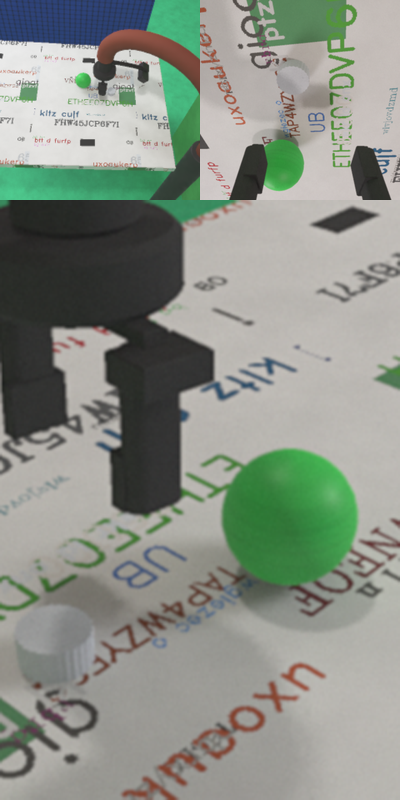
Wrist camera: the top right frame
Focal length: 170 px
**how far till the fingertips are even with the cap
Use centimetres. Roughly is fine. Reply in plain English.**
I'd say 6 cm.

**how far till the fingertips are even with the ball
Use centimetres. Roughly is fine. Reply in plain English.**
I'd say 2 cm.

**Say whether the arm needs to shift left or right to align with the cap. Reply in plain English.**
That's left.

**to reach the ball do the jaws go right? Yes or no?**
no

